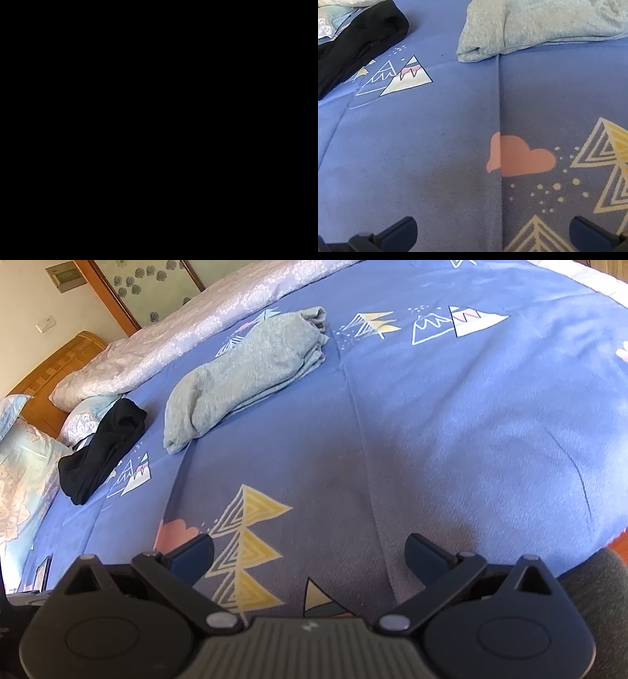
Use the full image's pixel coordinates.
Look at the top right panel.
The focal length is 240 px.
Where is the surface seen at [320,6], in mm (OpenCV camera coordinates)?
(-718, -585, 857)

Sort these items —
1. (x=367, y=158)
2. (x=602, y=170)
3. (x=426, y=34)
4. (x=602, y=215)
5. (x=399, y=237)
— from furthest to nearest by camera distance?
(x=426, y=34)
(x=367, y=158)
(x=602, y=170)
(x=602, y=215)
(x=399, y=237)

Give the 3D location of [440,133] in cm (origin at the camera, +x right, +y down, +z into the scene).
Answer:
(-3.4, 0.7, 25.2)

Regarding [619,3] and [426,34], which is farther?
[426,34]

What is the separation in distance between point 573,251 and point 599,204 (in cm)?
4.0

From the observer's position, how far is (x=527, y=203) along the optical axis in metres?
0.170

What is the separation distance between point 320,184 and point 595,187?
0.984 feet

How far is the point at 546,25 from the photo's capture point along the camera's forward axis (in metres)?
0.299

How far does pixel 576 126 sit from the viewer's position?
0.210 m

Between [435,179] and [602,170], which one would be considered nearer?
[602,170]

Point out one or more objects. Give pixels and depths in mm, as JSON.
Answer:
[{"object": "black garment", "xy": [350, 49], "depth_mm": 417}, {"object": "bed", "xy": [431, 133], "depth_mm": 255}, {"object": "grey pants", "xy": [549, 16], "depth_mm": 307}]

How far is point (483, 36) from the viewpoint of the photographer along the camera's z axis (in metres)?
0.307

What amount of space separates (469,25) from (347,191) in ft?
0.870

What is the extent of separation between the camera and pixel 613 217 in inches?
5.44

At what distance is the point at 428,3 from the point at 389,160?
523mm

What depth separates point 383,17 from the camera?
426 mm

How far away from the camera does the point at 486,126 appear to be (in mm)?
239

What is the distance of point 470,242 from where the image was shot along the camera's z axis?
0.160m
